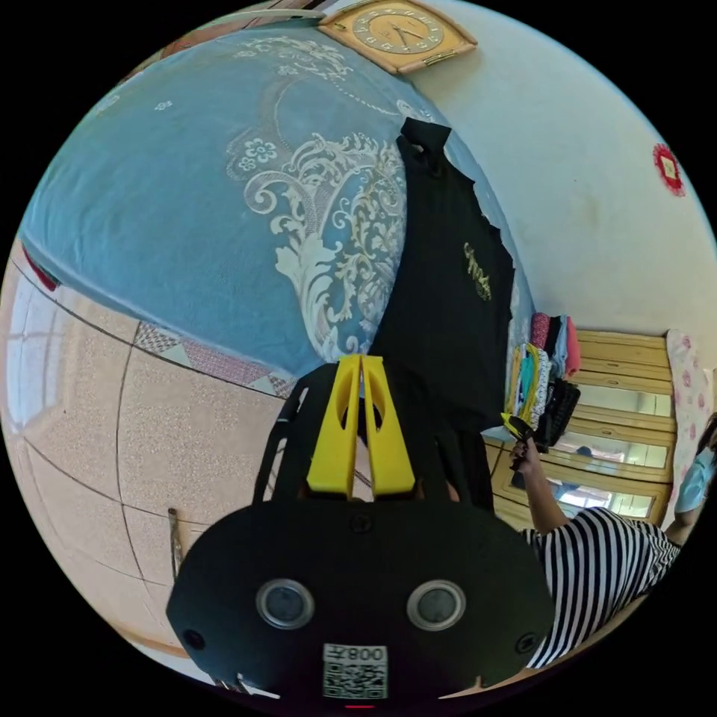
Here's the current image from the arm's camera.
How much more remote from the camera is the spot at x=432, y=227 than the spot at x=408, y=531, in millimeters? 317 mm
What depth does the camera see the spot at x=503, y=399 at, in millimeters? 819 mm
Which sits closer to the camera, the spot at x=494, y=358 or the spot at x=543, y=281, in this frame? the spot at x=494, y=358
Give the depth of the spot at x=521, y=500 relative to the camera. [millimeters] 1373 mm
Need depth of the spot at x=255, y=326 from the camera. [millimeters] 201 mm
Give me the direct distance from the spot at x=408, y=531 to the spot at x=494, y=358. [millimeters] 749 mm
